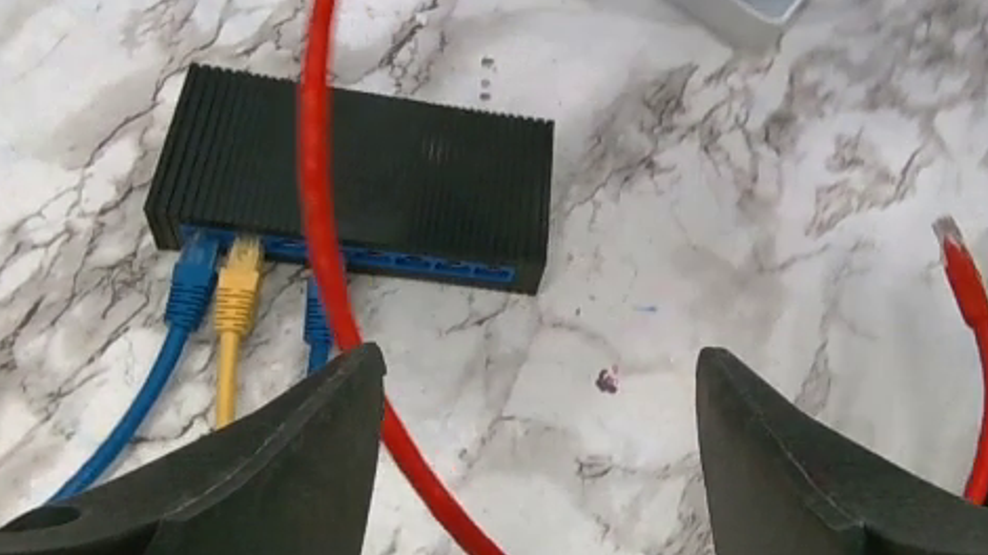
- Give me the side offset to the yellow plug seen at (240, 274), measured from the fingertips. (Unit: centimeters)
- Left: 10.9 centimeters.
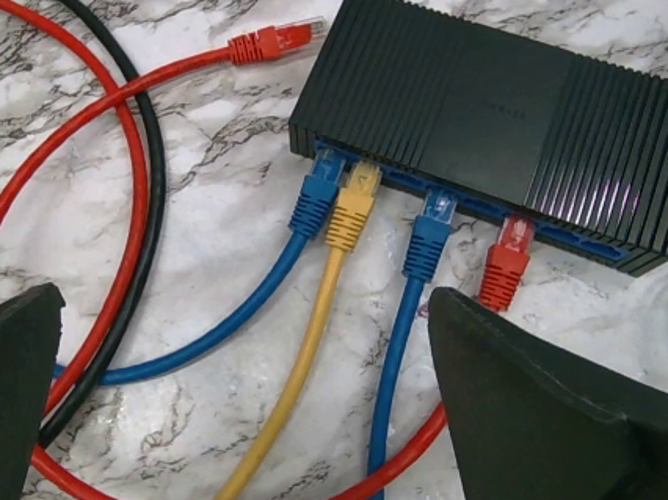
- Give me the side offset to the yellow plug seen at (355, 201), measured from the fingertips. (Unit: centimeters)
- Right: 3.8 centimeters.
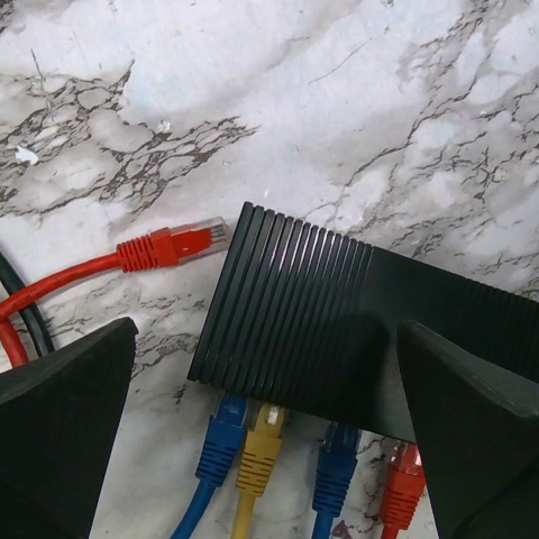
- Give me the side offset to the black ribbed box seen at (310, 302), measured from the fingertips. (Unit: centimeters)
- Right: 1.6 centimeters.
